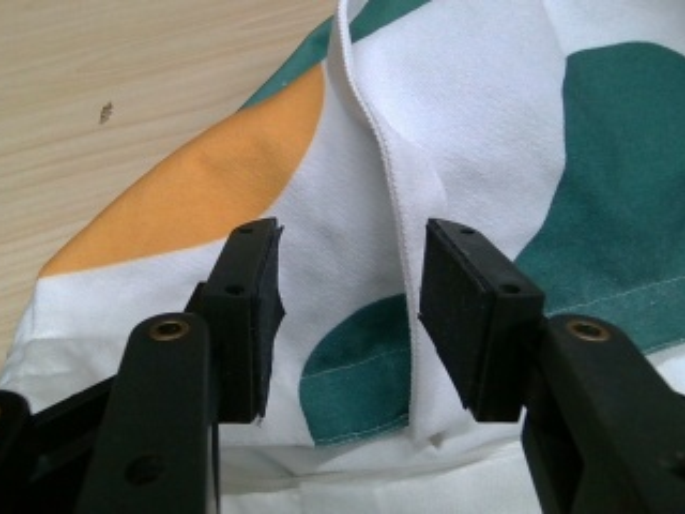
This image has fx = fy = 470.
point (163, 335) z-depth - 7.3 cm.
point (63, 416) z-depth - 6.5 cm.
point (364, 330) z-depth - 16.1 cm.
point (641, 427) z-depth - 5.7 cm.
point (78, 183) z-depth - 22.6 cm.
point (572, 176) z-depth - 17.6 cm.
